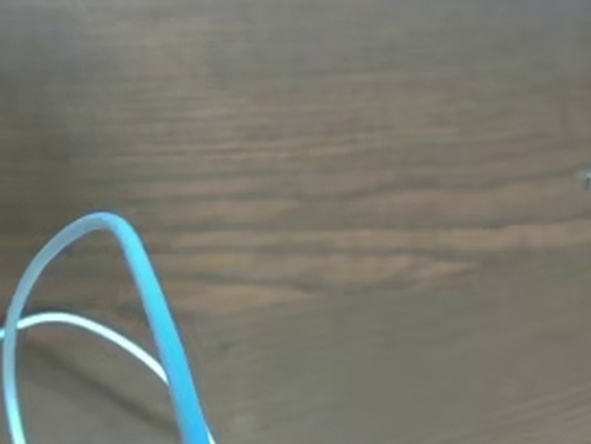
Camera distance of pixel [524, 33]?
50.3 centimetres
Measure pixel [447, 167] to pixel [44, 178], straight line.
23.3 centimetres
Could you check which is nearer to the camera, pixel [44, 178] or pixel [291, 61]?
pixel [44, 178]
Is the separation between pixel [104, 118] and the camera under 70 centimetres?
yep
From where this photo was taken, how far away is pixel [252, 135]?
38.8 centimetres
